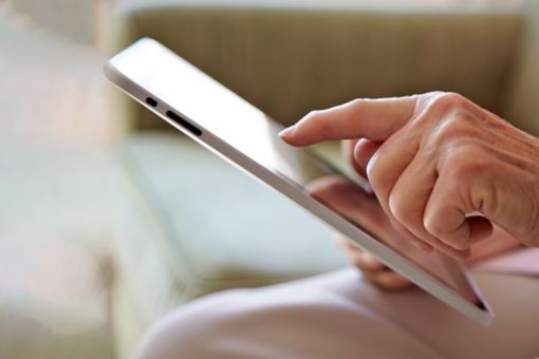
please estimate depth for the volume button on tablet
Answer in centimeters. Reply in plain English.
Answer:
The depth is 64.9 centimeters.
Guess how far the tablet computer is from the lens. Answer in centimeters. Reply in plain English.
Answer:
Roughly 71.5 centimeters.
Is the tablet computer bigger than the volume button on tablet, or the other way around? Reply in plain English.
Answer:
The tablet computer comes out bigger.
